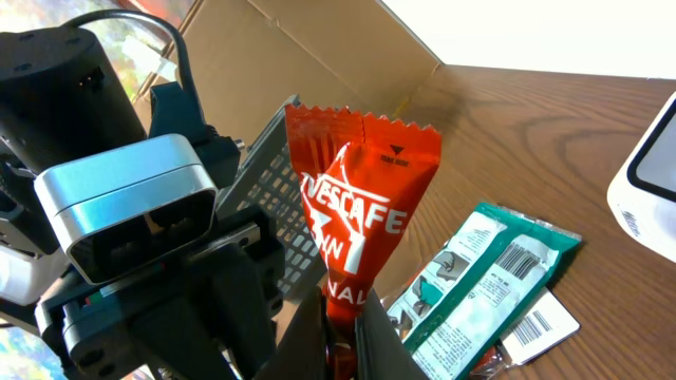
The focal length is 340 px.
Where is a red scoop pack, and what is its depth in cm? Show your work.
Pixel: (364, 157)
Endpoints: (362, 116), (362, 306)
Size in pixels = 306 - 116 = 190 px
True size ~ 4.3 cm
Distance = focal length * true size / size in pixels = 340 * 4.3 / 190 = 7.7 cm
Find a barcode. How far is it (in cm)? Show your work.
Pixel: (518, 260)
Endpoints: (504, 251), (530, 269)
Size in pixels = sqrt((530 - 504)**2 + (269 - 251)**2) = 32 px
True size ~ 3.1 cm
Distance = focal length * true size / size in pixels = 340 * 3.1 / 32 = 32.9 cm
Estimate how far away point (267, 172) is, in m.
0.657
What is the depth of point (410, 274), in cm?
51.6
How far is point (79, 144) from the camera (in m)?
0.157
